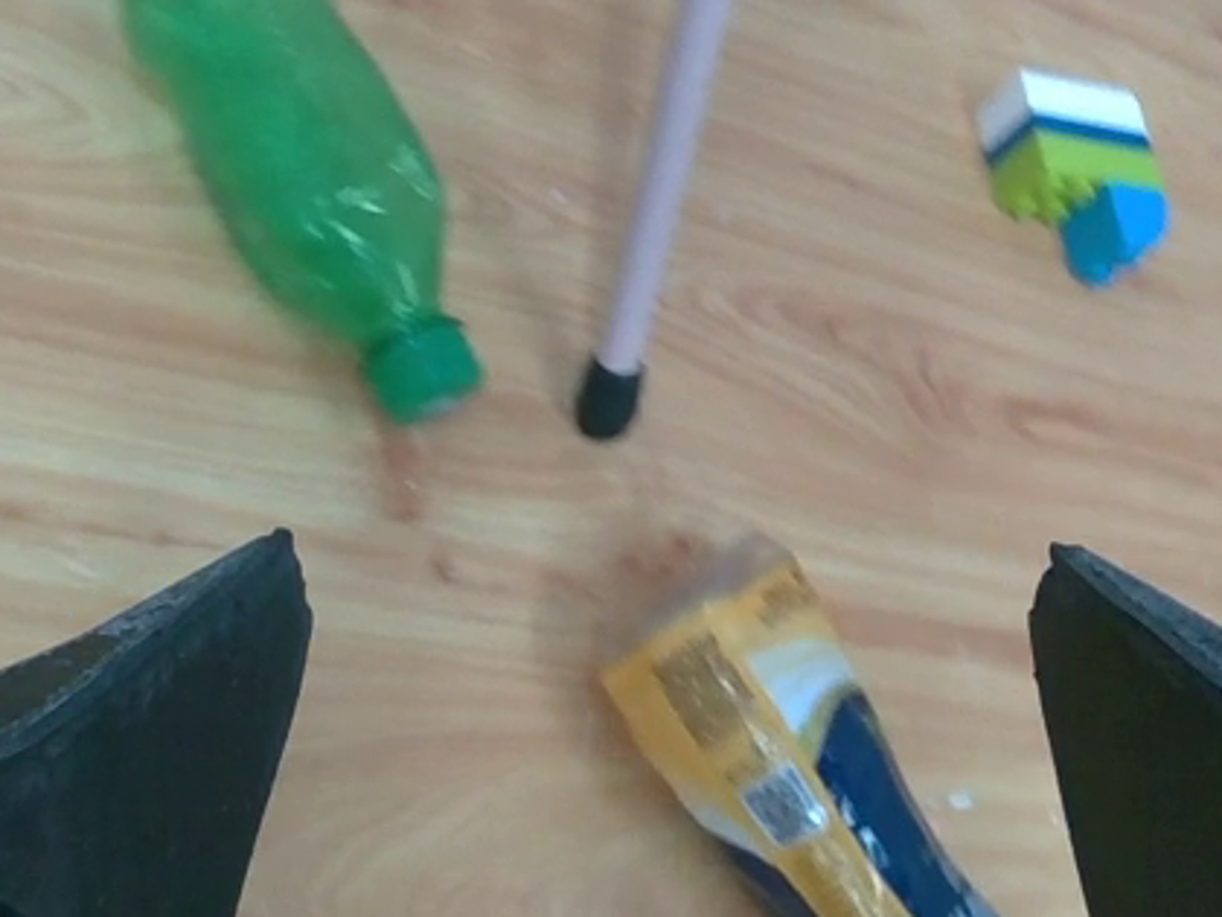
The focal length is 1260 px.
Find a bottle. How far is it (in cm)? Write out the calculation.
Pixel: (309, 158)
Edges: (215, 203), (399, 108)
Span in the image = sqrt((399 - 215)^2 + (203 - 108)^2) = 207 px
True span ≈ 5.6 cm
Depth = focal length * true span / span in the image = 1260 * 5.6 / 207 = 34.1 cm
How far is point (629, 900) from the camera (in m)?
0.353
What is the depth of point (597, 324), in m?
0.419
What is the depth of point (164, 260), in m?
0.364
